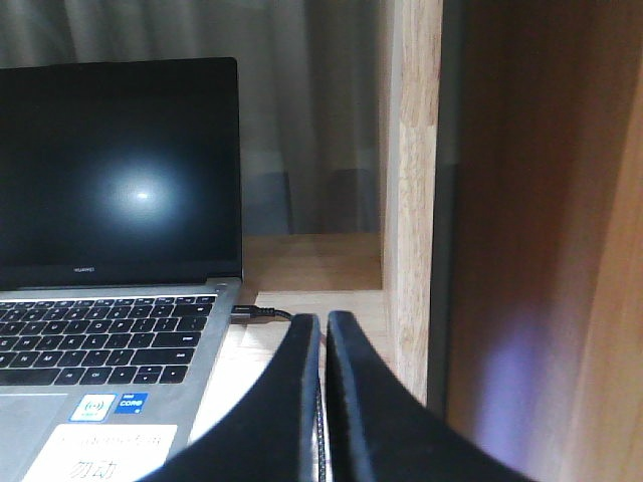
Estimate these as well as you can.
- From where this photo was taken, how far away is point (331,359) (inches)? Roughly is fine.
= 4
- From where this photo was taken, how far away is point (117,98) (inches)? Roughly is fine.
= 19
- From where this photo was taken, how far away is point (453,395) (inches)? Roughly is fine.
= 29
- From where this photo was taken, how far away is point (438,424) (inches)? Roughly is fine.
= 3
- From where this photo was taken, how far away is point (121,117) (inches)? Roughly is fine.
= 19
